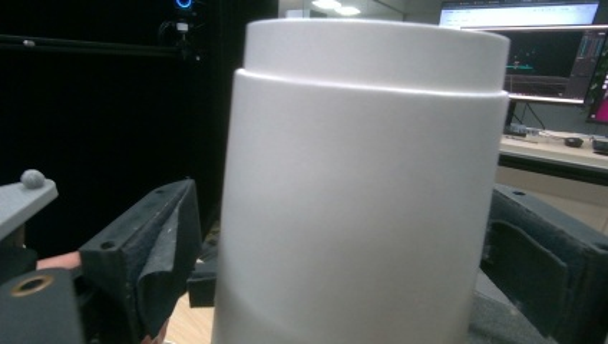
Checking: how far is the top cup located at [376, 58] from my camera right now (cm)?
Estimated at 5.7 centimetres.
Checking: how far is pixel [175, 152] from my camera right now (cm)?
Estimated at 155.6 centimetres.
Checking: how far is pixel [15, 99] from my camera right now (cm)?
Estimated at 100.8 centimetres.
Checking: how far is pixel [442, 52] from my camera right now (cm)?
Estimated at 5.8 centimetres.
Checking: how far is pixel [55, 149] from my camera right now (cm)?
Estimated at 113.6 centimetres.
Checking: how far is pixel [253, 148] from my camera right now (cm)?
Estimated at 6.8 centimetres.
